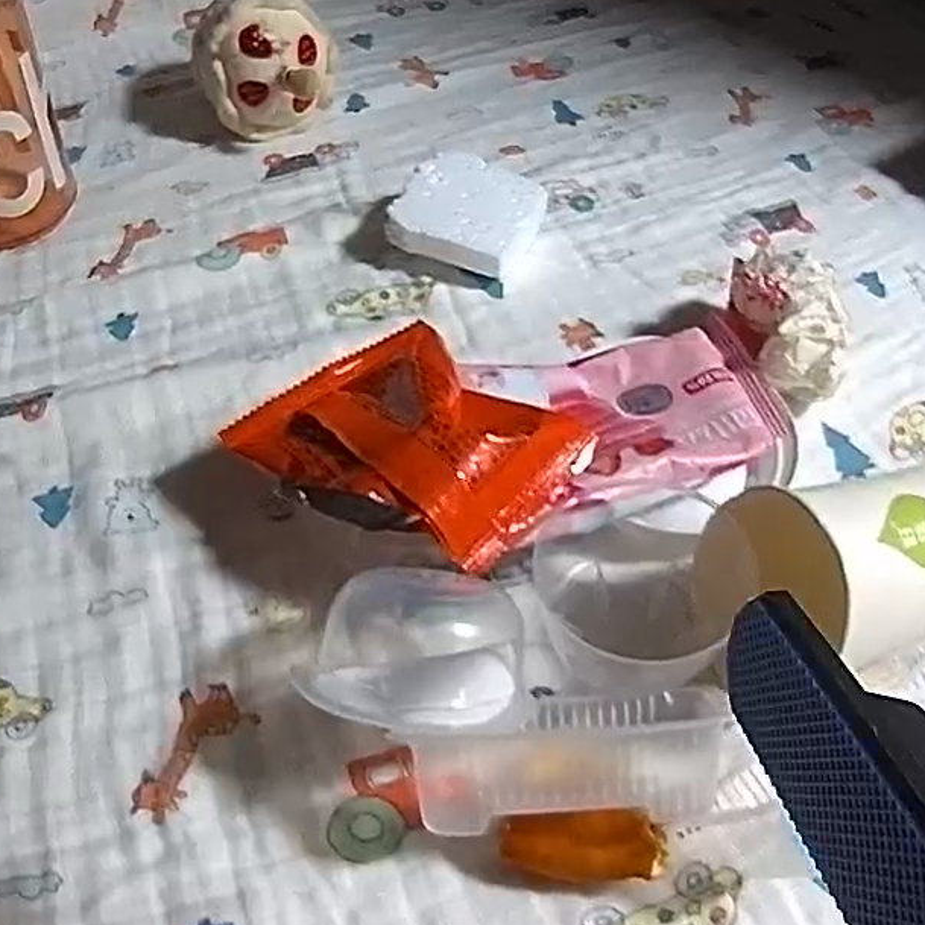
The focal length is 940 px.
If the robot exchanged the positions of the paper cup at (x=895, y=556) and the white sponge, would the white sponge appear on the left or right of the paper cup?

Right.

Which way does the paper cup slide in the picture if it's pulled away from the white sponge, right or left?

Right.

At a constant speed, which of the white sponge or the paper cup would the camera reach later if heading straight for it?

The white sponge.

